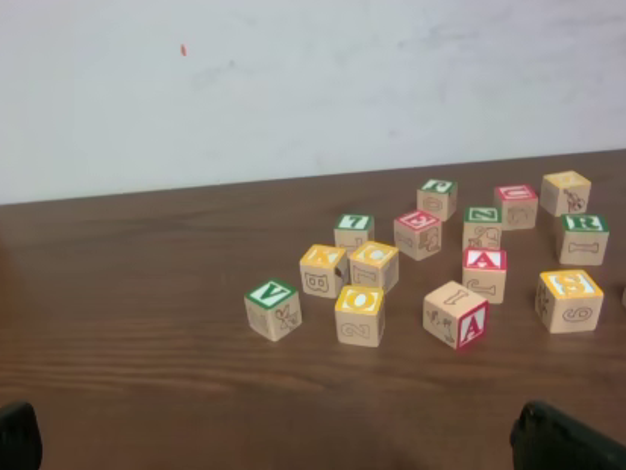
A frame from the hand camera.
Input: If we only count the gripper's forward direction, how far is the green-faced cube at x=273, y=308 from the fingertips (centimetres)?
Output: roughly 23 centimetres
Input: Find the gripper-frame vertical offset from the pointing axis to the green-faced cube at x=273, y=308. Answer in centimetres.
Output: down 12 centimetres
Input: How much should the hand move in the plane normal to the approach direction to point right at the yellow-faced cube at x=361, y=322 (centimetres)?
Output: right 6 centimetres and down 12 centimetres
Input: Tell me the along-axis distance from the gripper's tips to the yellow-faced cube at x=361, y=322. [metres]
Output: roughly 0.21 metres
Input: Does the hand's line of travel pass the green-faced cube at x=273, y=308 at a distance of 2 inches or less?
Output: no
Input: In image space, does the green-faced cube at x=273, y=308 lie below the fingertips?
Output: no
